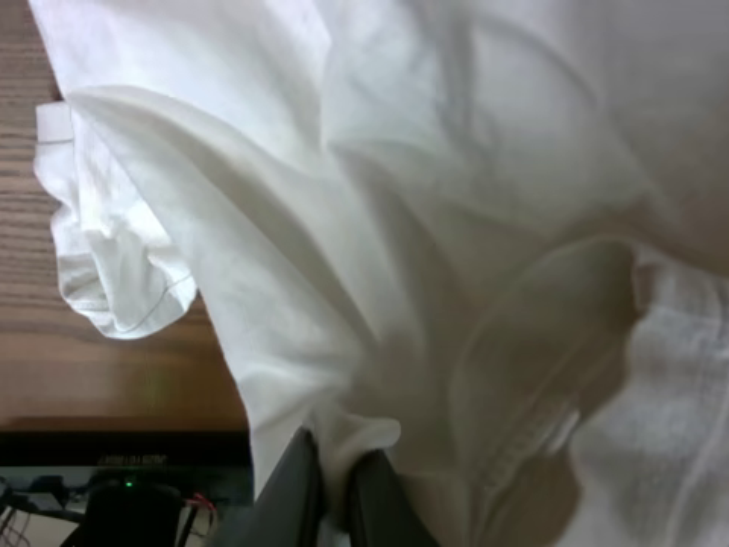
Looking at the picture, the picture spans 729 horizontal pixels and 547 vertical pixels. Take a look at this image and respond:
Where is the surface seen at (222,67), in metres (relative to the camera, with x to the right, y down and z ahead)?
(-0.044, -0.064, 0.151)

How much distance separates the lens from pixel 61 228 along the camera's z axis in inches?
8.02

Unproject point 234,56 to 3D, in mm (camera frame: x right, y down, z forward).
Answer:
(-40, -67, 150)

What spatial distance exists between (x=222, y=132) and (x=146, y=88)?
1.10 inches

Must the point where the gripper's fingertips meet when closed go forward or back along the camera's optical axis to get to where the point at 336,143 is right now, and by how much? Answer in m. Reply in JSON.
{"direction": "forward", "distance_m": 0.066}

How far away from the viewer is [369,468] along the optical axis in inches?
2.89

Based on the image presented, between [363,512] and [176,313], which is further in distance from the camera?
[176,313]

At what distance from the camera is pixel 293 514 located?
6.1cm

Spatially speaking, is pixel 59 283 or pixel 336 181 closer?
pixel 336 181

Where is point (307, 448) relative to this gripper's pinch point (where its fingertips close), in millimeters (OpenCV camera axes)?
(-4, -5, -14)

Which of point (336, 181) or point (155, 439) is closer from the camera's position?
point (336, 181)

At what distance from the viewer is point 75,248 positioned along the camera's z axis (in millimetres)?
214

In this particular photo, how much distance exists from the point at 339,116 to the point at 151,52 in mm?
62

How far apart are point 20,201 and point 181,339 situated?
0.109 meters

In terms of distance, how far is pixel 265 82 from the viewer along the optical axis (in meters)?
0.153

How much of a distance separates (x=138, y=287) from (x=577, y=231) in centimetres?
17.8

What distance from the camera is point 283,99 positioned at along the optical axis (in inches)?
6.11

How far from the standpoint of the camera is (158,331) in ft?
0.894

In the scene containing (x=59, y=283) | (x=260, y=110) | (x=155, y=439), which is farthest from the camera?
(x=155, y=439)

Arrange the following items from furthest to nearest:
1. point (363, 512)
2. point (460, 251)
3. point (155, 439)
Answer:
1. point (155, 439)
2. point (460, 251)
3. point (363, 512)

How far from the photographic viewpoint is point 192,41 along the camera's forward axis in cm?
14.9

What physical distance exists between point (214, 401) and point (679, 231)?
0.275 m

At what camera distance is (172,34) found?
0.491 ft

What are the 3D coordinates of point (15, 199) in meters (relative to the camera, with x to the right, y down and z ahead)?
(-0.152, -0.032, 0.206)

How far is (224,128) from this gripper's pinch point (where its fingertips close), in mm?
110

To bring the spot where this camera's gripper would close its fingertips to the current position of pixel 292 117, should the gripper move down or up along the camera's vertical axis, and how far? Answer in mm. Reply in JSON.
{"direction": "up", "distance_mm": 84}
